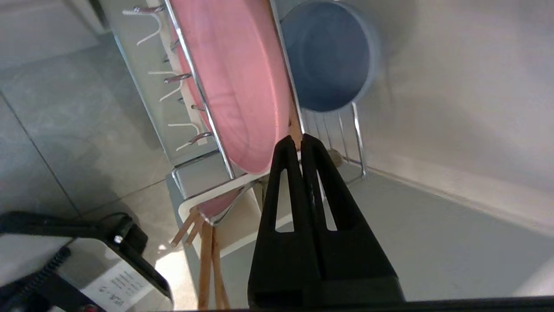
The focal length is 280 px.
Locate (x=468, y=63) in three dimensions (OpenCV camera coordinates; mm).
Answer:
(225, -111, 329)

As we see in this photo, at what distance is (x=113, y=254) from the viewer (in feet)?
1.918

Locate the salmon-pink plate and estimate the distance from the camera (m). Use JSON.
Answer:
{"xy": [233, 78], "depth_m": 0.279}

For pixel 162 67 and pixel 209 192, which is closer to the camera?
pixel 209 192

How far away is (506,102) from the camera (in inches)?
12.20

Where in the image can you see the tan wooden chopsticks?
[207,264]

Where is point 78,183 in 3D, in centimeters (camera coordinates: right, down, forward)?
(-51.6, 6.4, 73.9)

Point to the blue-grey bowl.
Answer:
(329,56)

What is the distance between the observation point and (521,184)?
0.327 metres

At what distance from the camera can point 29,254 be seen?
20.89 inches

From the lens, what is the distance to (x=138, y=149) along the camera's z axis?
778mm

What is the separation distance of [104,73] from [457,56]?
76.3cm

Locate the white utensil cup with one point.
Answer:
[242,208]

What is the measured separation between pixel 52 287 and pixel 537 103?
2.653ft

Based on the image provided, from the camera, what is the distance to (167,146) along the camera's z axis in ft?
2.113

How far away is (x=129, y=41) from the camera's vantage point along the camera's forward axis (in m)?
0.578

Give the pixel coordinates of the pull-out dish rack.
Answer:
(203, 108)

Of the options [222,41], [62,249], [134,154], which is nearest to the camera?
[222,41]

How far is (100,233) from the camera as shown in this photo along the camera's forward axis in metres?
0.583

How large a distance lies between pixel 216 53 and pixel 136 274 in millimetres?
532

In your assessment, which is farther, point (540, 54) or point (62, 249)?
point (62, 249)

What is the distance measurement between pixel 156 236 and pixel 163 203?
101 mm
